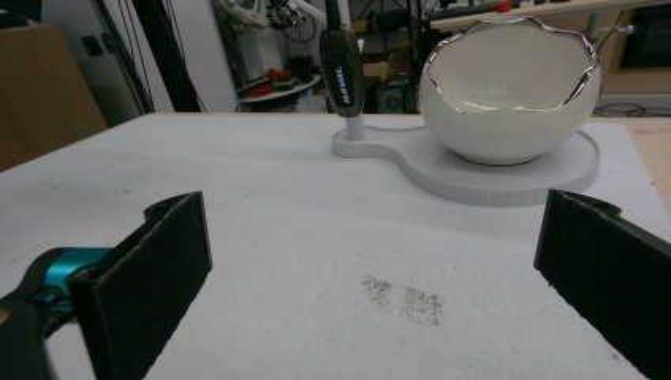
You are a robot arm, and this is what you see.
(1) Tell me if the bowl is beyond 17 cm from the camera. Answer yes or no.
Solution: yes
